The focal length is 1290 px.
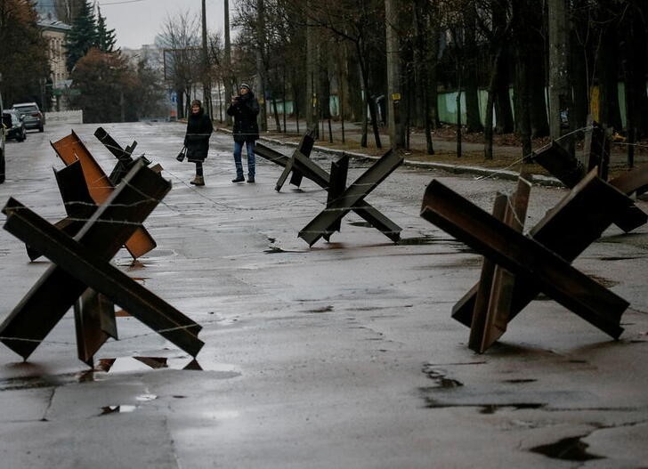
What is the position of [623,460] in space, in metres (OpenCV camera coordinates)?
(1.27, 0.96, 5.48)

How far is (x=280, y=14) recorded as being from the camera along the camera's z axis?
5375 cm

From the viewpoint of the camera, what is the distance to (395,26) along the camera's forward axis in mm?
34719

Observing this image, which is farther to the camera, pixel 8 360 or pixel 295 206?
pixel 295 206

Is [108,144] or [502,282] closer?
[502,282]

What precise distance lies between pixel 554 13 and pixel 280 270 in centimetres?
1352

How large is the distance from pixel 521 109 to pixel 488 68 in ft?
78.1

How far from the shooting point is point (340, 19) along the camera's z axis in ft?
131

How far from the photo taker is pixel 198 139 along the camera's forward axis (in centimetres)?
2802

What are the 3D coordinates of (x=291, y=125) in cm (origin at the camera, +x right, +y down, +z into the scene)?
(-180, -602, 7169)

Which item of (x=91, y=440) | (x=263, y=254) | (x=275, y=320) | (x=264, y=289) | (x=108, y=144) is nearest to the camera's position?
(x=91, y=440)

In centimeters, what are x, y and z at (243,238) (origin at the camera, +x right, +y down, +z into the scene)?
(-101, 6, 1617)

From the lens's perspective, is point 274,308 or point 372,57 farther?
point 372,57

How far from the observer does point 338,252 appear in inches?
561

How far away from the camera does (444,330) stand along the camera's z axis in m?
8.80

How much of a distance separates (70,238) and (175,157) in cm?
3288

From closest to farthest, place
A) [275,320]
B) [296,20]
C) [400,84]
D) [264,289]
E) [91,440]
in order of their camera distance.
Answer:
[91,440]
[275,320]
[264,289]
[400,84]
[296,20]

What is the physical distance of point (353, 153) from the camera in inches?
1490

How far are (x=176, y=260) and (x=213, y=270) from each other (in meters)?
1.24

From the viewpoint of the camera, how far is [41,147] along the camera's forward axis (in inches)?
2053

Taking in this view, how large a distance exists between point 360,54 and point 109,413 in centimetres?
3367

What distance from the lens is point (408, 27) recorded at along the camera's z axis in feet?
131

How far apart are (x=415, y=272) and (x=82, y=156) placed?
15.1 ft
